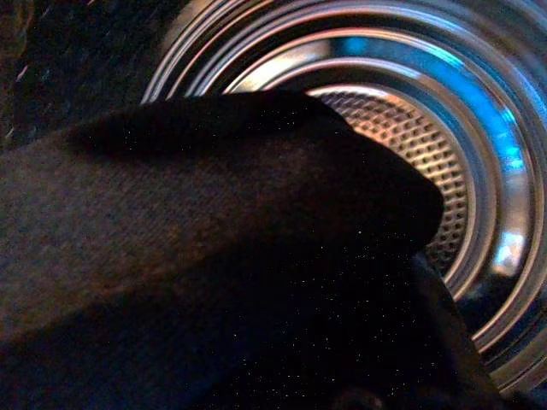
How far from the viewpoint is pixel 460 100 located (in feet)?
1.303

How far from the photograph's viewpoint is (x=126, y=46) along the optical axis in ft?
1.284

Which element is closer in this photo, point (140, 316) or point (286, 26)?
point (140, 316)

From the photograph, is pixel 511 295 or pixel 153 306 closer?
pixel 153 306

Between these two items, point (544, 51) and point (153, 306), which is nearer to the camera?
point (153, 306)

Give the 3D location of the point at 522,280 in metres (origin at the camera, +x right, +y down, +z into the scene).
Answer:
(0.271, 0.089, 0.373)

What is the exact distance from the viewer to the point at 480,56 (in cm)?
36.5

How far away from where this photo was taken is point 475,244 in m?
0.415

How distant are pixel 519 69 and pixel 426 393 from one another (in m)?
0.396

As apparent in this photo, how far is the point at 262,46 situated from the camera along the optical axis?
1.479ft

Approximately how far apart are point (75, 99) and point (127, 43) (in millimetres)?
86

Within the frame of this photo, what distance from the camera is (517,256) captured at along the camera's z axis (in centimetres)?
38.1

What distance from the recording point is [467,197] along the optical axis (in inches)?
16.37

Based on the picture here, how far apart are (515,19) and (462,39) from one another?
0.153ft

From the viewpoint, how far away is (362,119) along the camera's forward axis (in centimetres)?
44.9

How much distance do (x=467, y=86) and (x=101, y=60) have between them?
0.406m

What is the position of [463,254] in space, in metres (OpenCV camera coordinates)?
(0.235, 0.068, 0.422)
